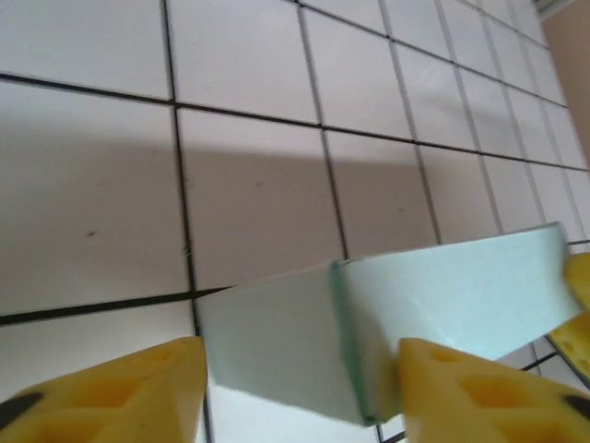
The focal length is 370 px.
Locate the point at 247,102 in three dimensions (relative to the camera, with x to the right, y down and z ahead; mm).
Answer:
(-27, -72, 219)

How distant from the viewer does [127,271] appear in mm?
160

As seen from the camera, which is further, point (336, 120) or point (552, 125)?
point (552, 125)

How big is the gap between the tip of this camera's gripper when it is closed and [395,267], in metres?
0.036

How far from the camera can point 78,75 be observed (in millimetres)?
169

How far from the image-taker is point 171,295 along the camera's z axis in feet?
0.549

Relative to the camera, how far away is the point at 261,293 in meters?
0.120

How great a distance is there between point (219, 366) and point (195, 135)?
117 mm

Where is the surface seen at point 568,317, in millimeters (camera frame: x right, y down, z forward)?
(118, 40, 154)

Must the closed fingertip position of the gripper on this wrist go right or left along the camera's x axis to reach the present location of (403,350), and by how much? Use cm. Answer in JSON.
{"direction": "right", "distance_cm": 2.4}

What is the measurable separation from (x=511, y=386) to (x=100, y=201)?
0.532ft

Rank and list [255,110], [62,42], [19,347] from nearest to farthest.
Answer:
[19,347]
[62,42]
[255,110]

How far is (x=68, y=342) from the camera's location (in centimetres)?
14.2

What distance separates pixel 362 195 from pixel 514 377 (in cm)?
18.9

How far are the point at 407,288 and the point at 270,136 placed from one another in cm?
14.7

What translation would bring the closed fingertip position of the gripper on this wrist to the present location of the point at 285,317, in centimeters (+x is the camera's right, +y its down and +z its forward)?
(-0.4, -0.6, 1.5)

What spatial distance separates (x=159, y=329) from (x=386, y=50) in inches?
11.29

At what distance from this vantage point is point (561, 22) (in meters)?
0.594

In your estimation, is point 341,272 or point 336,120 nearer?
point 341,272

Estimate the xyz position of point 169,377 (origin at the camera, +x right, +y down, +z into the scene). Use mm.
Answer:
(-24, 30, 70)

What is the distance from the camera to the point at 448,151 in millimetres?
329

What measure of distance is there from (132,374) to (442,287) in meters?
0.087

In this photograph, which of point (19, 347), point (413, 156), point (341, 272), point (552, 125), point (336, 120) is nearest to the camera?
point (341, 272)

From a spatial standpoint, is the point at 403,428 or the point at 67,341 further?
the point at 403,428

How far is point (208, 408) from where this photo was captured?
16.4 centimetres

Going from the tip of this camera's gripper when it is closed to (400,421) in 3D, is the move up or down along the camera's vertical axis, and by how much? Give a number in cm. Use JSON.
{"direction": "down", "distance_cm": 8.7}

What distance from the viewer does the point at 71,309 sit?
145 millimetres
